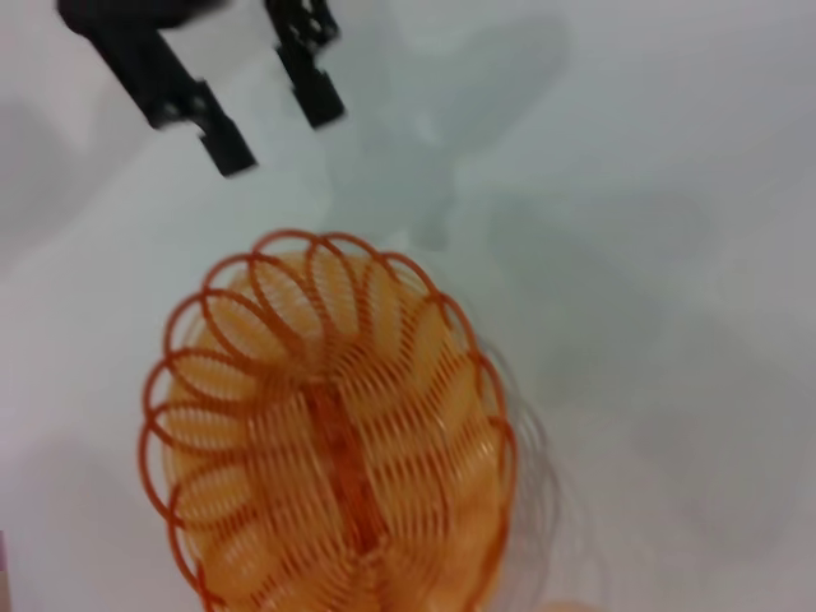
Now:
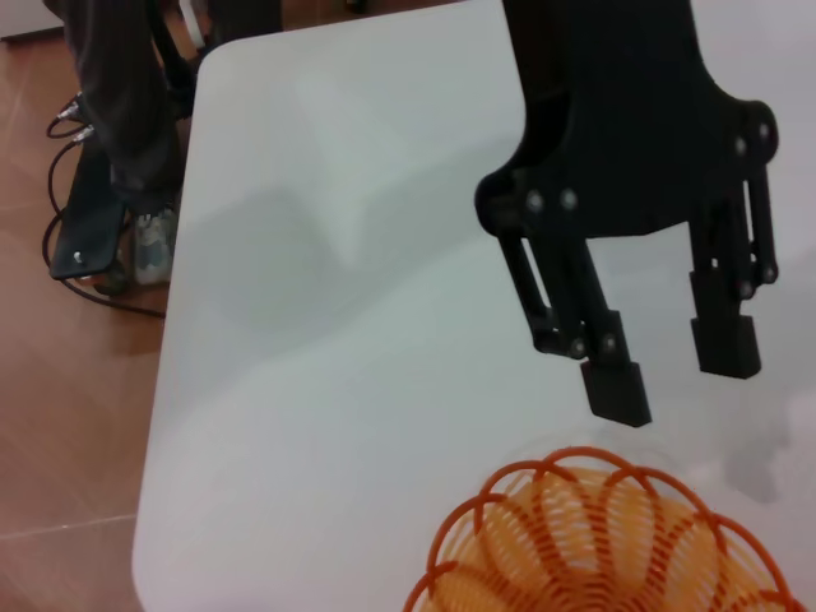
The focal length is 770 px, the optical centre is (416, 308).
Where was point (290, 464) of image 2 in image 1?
[68, 338]
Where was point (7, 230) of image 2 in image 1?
out of view
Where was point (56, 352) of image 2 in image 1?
out of view
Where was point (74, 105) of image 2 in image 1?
out of view
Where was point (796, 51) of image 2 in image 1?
out of view
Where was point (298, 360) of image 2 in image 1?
[59, 253]
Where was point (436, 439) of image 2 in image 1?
[193, 282]
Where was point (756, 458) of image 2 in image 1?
[449, 223]
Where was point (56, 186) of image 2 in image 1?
out of view
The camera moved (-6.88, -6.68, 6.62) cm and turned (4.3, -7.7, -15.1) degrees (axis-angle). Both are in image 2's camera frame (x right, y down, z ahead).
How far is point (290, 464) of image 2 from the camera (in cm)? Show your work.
In image 1: (68, 338)
Lens distortion: small
Without the rotation = (68, 338) rotated by (-4.3, 7.7, 15.1) degrees = (181, 318)
Disparity in y = 318 - 464 = -146 px
Pixels from centre = 318 - 308 = 10 px
Depth = (focal length * move down - pixels from centre * move ahead) / disparity = (770 * (-6.68) - 10 * 6.62) / (-146) = (-5143.6 - 66.2) / (-146) = -5209.8 / (-146) = 35.7 cm
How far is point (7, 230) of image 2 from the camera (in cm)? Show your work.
In image 1: out of view, so can't triangulate
Depth by eye ≈ 165.7 cm
